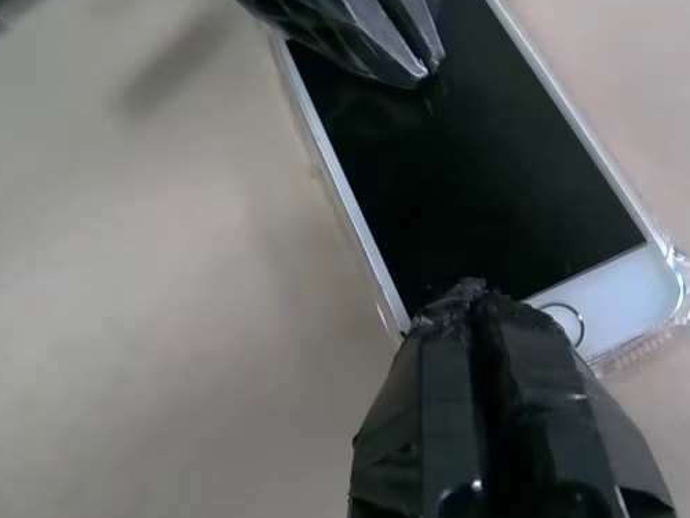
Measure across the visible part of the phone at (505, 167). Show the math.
True span ≈ 5.6 cm
Edges: (355, 232), (590, 132)
Span in pixels = √((590 - 355)² + (232 - 132)²) = 255 px
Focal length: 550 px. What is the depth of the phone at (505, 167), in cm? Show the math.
Distance = focal length × true span / span in pixels = 550 × 5.6 / 255 = 12.1 cm
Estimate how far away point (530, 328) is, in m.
0.077
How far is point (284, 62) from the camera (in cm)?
13.7
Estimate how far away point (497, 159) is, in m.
0.120
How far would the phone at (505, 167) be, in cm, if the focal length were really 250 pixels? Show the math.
Distance = focal length × true span / span in pixels = 250 × 5.6 / 255 = 5.5 cm
